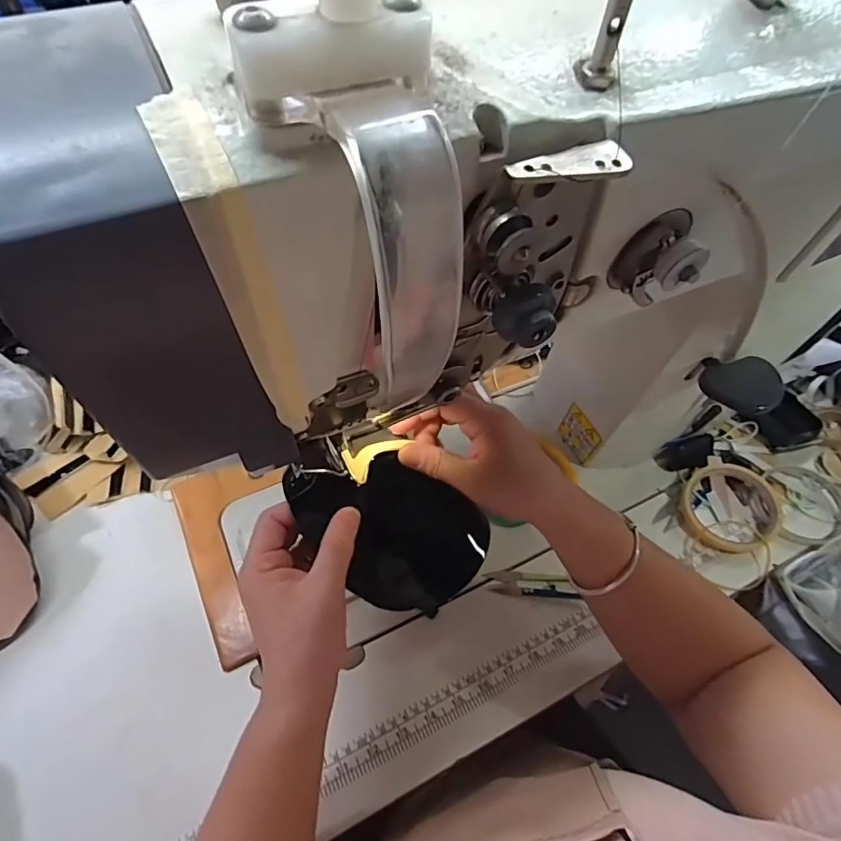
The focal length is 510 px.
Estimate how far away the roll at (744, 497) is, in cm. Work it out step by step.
Endpoints: (677, 508), (781, 508)
Physical size ≈ 10.7 cm
Size in the image = 781 - 677 = 104 px
Distance = focal length * physical size / size in the image = 510 * 10.7 / 104 = 52.5 cm
